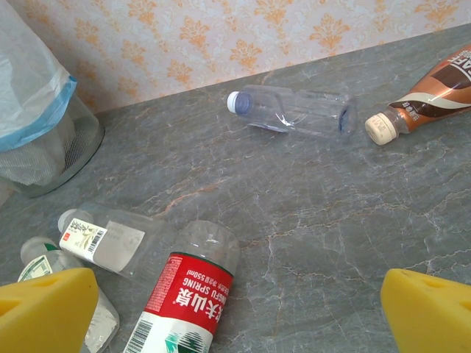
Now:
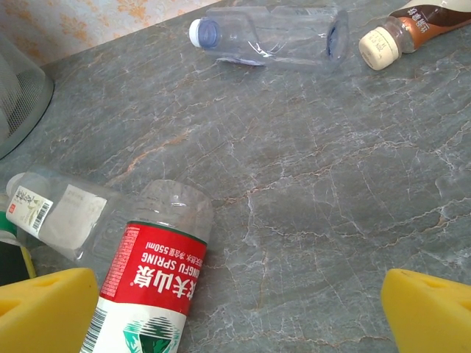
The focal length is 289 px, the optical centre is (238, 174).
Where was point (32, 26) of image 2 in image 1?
[94, 83]
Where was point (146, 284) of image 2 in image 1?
[186, 304]
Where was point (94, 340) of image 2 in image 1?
[140, 346]
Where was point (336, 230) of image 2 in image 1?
[342, 274]
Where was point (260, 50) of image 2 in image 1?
[284, 120]
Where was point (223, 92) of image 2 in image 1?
[252, 151]
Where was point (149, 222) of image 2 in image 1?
[190, 253]
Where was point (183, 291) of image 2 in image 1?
[213, 313]
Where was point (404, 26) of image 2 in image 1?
[400, 114]
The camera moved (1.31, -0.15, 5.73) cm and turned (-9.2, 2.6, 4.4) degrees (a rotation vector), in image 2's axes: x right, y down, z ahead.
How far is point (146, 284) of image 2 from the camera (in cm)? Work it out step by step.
In image 1: (186, 304)
Lens distortion: small
Without the rotation = (186, 304) rotated by (9.2, -2.6, -4.4) degrees = (184, 256)
Parallax in x = 184 − 146 = 38 px
Pixels from centre = 184 − 238 = -54 px
Depth = (focal length × move right − pixels from centre × move ahead) ÷ parallax = (289 × 1.31 − (-54) × 5.73) ÷ 38 = (378.59 − (-309.42)) ÷ 38 = 688.01 ÷ 38 = 18.1 cm
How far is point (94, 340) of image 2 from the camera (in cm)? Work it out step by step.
In image 1: (140, 346)
Lens distortion: small
Without the rotation = (140, 346) rotated by (9.2, -2.6, -4.4) degrees = (145, 297)
Parallax in x = 145 − 94 = 51 px
Pixels from centre = 145 − 238 = -93 px
Depth = (focal length × move right − pixels from centre × move ahead) ÷ parallax = (289 × 1.31 − (-93) × 5.73) ÷ 51 = (378.59 − (-532.89)) ÷ 51 = 911.48 ÷ 51 = 17.9 cm
